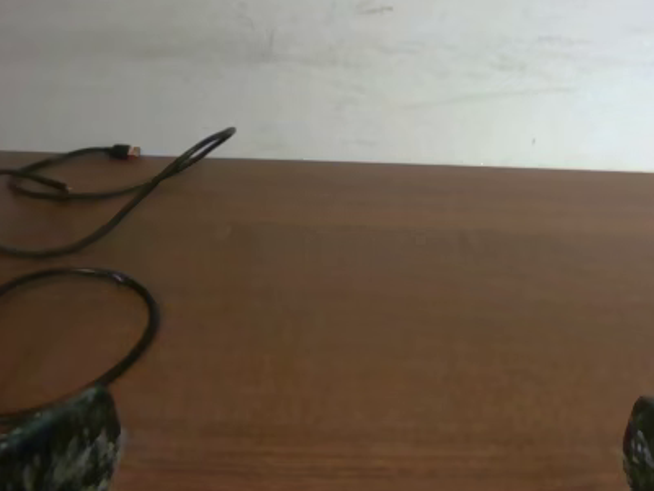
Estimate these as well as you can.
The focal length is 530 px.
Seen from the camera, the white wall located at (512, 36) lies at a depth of 528 mm.
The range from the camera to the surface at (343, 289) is 411 mm.
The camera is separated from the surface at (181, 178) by 600 mm.
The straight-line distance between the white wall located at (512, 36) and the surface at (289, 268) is 336 mm.
